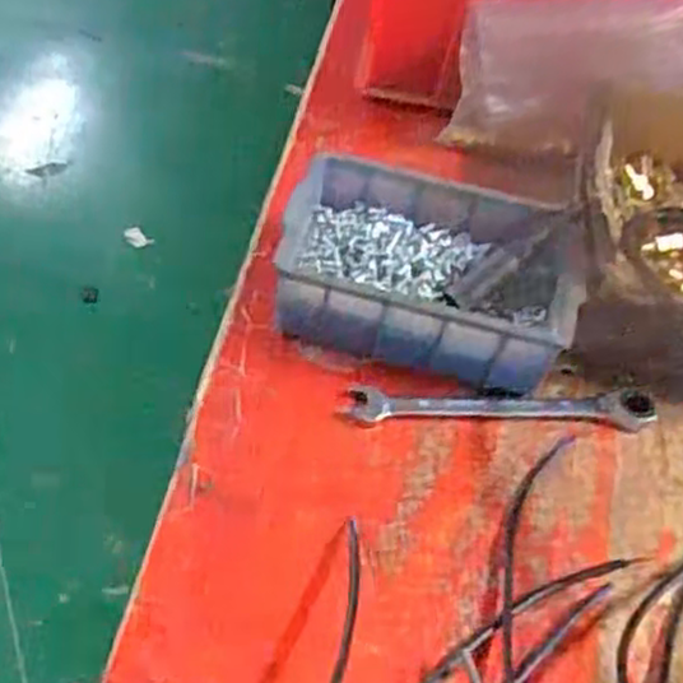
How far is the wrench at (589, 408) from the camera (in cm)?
46.2
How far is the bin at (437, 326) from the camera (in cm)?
48.6
